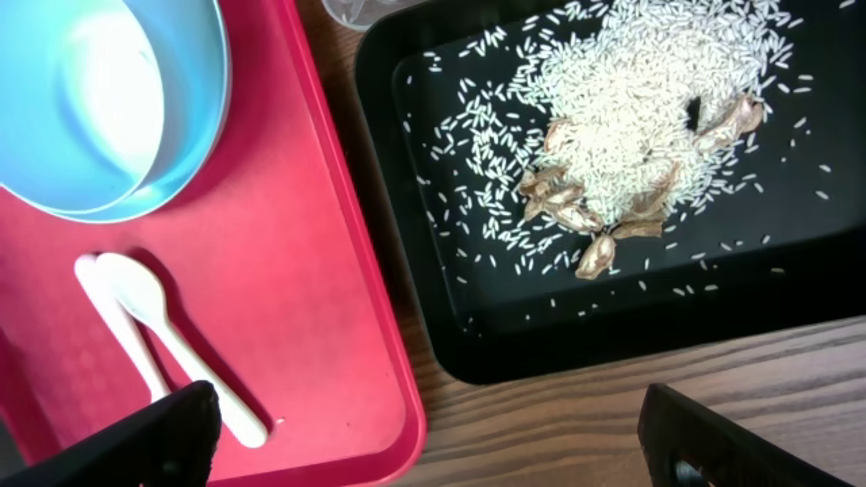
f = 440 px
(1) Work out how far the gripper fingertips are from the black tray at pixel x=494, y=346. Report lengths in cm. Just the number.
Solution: 16.9
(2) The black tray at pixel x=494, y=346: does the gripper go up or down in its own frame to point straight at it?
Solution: down
